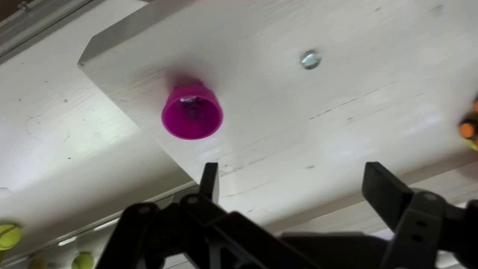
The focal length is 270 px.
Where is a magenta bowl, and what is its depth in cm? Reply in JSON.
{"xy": [192, 111], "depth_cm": 27.6}
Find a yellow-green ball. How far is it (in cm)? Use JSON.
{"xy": [9, 235], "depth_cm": 70.7}
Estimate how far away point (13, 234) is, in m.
0.714
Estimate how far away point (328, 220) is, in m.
0.507
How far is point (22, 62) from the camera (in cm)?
44.2
